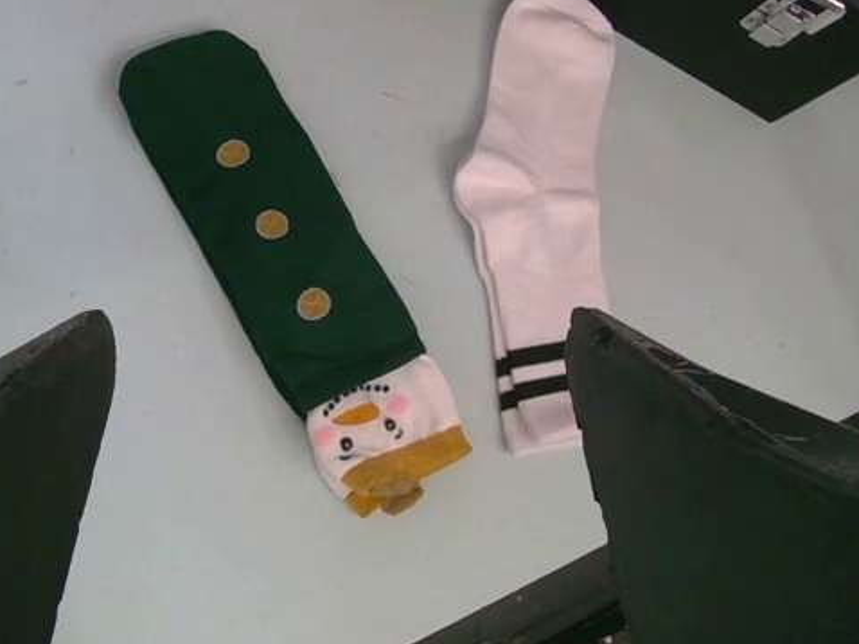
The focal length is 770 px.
fingertip-to-white sock at (525,180) lateral offset (cm; use signs: + is right): 10.7
